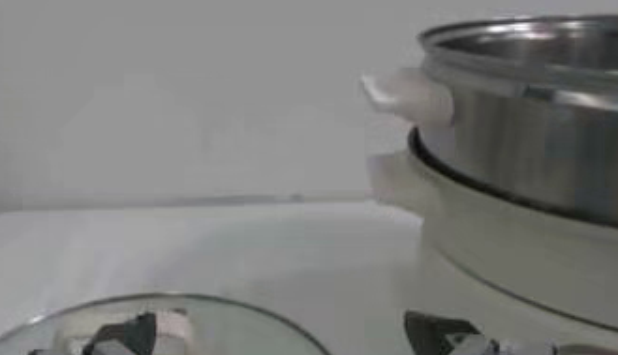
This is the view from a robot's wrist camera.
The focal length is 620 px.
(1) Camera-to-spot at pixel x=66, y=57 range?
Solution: 65.6 cm
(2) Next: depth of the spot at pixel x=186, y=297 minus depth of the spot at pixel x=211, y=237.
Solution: -12.4 cm
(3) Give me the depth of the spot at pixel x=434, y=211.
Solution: 38.8 cm
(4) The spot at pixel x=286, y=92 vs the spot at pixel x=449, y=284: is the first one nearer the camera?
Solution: no
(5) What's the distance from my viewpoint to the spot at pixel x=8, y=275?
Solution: 55.1 cm
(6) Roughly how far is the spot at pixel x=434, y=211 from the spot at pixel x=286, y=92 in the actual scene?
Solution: 34.1 cm
